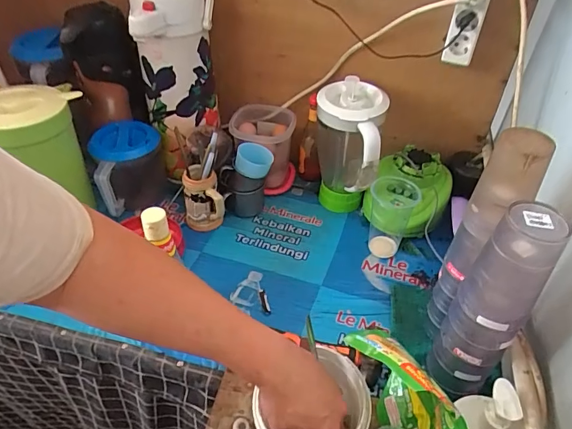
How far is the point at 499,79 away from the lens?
80.1 cm

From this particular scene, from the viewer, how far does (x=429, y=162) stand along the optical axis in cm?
87.4

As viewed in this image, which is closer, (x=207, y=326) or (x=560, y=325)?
(x=207, y=326)

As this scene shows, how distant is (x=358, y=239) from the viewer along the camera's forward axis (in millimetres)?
881

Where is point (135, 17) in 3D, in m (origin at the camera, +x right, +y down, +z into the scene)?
(-0.259, -0.341, 0.740)

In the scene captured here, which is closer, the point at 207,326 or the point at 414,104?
the point at 207,326

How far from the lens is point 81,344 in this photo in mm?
692

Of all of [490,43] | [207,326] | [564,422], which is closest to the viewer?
[207,326]

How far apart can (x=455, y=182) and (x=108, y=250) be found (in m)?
0.712

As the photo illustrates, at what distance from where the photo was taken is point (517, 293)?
0.451 meters

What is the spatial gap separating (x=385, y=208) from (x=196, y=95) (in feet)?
1.496

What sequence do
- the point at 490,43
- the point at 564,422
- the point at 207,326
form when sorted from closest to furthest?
1. the point at 207,326
2. the point at 564,422
3. the point at 490,43

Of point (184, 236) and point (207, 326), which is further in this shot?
point (184, 236)

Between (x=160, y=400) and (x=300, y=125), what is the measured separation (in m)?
0.650

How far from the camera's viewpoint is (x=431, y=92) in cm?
85.3

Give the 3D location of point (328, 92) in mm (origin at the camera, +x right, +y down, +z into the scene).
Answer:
(86, -246, 849)

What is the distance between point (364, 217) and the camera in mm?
938

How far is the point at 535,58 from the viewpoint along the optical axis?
759 mm

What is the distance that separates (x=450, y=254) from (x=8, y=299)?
0.527 m

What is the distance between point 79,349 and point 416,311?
1.874 feet

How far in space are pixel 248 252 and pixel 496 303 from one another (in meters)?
0.500

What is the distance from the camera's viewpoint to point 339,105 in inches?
32.35

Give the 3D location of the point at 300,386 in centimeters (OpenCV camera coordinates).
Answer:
(1.6, 17.6, 43.3)
